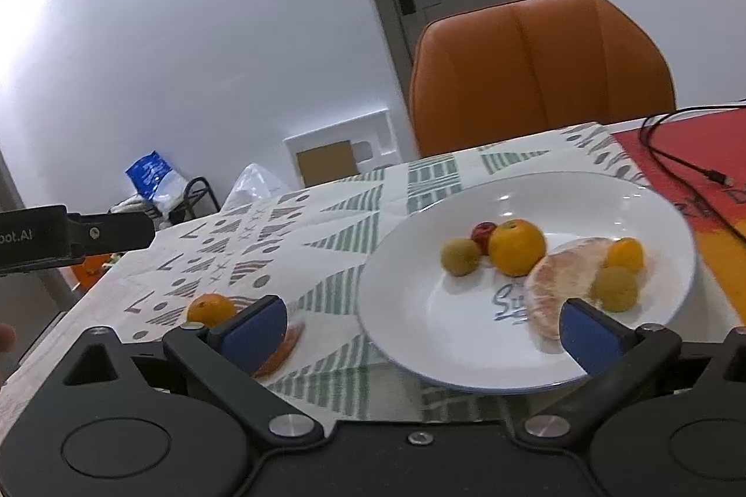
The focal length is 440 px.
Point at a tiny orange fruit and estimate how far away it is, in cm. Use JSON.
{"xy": [516, 244], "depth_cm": 26.9}
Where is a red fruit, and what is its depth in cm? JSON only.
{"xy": [481, 233], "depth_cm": 30.8}
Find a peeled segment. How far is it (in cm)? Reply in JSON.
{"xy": [565, 273], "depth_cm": 24.4}
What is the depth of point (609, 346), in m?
0.10
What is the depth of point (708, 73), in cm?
93.4
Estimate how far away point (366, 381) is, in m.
0.23
